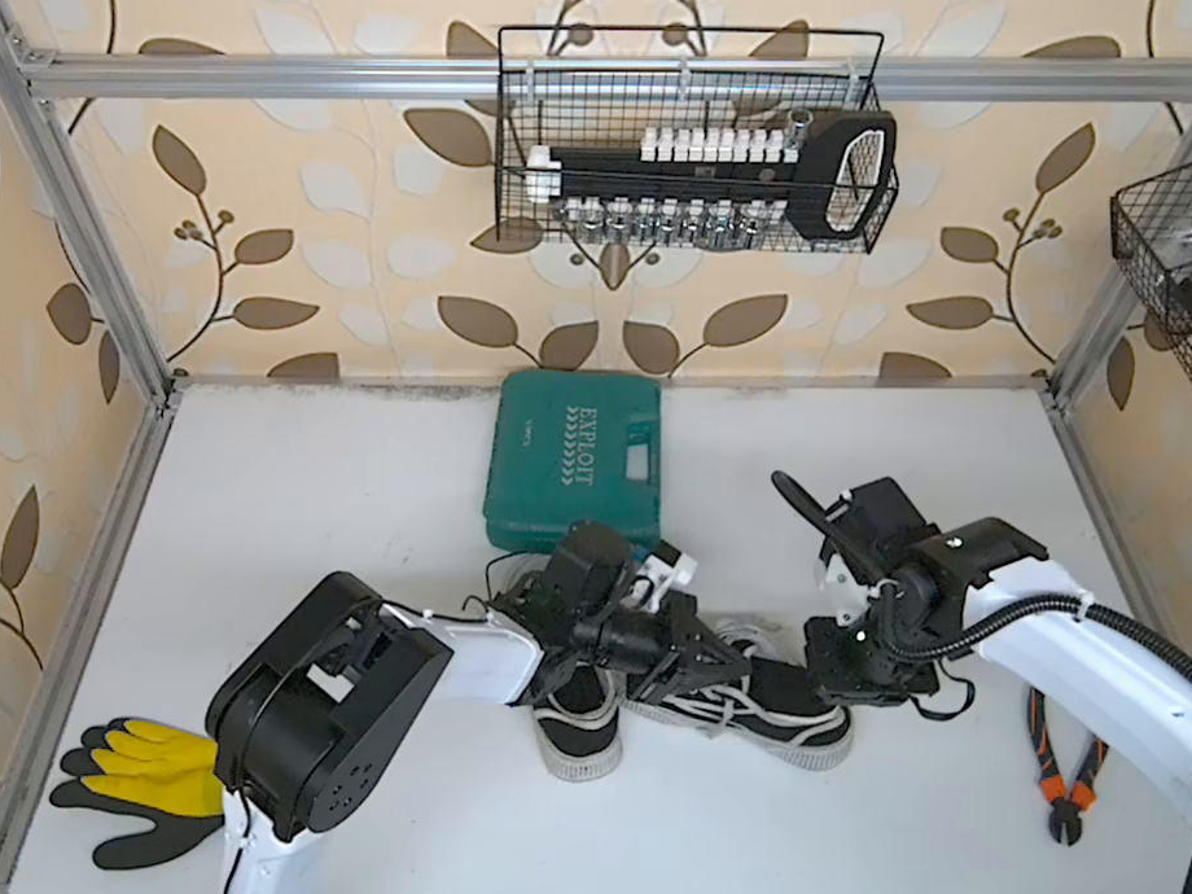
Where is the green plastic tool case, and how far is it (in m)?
(573, 450), 1.092 m
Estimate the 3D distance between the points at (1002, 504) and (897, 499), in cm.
48.3
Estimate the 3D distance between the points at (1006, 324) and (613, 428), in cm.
52.1
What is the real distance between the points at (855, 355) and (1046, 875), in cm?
63.9
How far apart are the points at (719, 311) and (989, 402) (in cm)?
36.8
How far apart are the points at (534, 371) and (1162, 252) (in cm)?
69.8
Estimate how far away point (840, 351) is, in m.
1.231
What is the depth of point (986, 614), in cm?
58.6
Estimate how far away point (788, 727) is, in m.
0.862
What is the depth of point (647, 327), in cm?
121.5
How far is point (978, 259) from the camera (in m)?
1.124
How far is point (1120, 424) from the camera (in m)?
1.181
